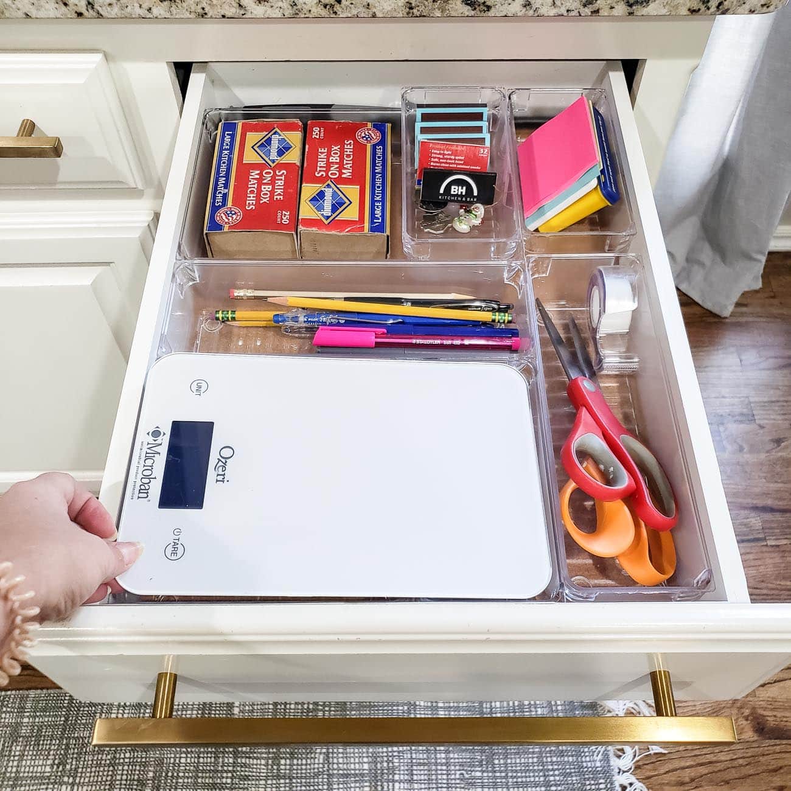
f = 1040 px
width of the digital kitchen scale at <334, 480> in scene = 13 cm
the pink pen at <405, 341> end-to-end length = 13 cm
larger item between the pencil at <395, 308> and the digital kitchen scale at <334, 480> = the digital kitchen scale
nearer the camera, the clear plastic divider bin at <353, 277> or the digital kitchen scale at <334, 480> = the digital kitchen scale
